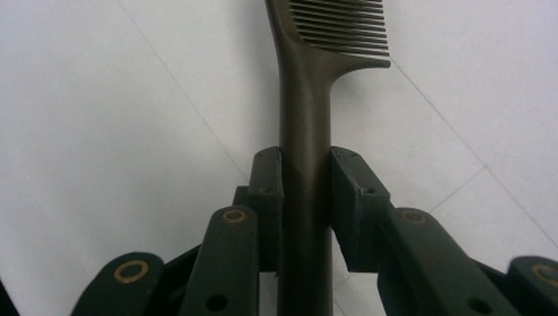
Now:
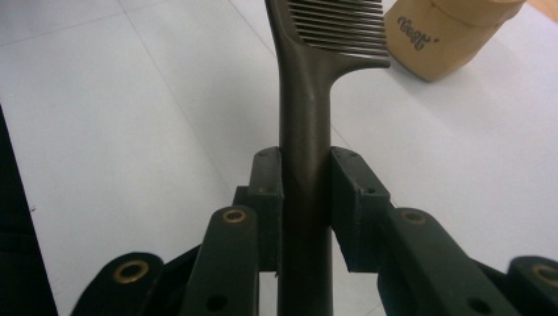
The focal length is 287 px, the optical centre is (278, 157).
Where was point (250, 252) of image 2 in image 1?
on the gripper
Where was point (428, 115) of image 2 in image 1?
out of view
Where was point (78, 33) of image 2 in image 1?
out of view
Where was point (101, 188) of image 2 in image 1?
[22, 118]
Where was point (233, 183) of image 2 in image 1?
[197, 93]
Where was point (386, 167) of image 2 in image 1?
[413, 50]
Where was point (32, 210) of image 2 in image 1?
out of view
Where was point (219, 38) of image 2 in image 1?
out of view
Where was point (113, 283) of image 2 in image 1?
on the gripper
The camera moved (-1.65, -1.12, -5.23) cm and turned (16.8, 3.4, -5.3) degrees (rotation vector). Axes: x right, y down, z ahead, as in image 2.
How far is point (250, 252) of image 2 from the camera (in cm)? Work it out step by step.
Match in image 1: it moves with the camera, so can't triangulate
Estimated depth ≈ 5.5 cm
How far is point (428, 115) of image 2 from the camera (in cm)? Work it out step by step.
Match in image 1: out of view, so can't triangulate
Estimated depth ≈ 23.4 cm
